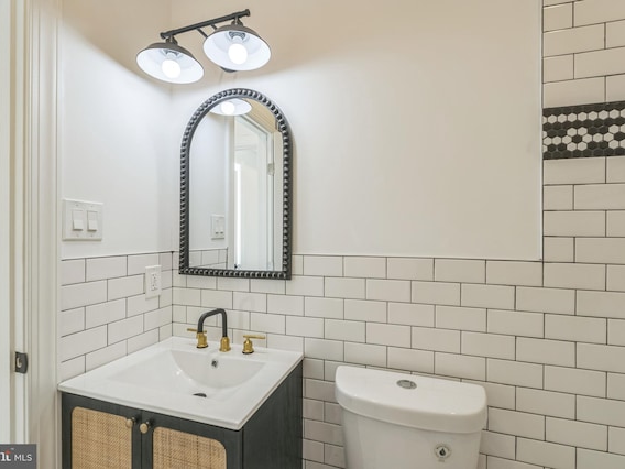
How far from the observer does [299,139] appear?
1.30 meters

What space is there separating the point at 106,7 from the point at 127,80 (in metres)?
0.25

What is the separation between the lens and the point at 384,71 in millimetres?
1194

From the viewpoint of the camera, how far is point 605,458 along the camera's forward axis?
0.98 metres

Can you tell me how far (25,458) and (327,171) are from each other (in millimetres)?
1308

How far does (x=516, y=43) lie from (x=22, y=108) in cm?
151

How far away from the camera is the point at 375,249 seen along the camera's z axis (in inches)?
47.4

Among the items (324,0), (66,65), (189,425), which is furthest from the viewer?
(324,0)

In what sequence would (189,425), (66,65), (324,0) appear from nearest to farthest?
1. (189,425)
2. (66,65)
3. (324,0)

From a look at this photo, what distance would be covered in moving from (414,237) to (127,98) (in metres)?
1.20

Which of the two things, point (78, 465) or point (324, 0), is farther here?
point (324, 0)

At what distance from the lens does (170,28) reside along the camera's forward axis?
1.48 m

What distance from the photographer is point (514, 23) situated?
41.7 inches

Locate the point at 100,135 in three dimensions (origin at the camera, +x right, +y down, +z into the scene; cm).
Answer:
(-75, -35, 117)

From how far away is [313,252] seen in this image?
4.20ft

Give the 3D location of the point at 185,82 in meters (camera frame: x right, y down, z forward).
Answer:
(-0.50, -0.60, 1.30)

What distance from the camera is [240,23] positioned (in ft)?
4.01

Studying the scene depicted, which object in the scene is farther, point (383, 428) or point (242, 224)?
point (242, 224)

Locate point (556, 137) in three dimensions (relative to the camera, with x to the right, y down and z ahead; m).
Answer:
(0.75, -0.30, 1.01)

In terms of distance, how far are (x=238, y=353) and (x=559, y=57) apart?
4.85 ft

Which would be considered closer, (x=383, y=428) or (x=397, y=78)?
(x=383, y=428)

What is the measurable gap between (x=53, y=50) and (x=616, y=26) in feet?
5.54

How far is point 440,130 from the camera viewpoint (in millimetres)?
1131
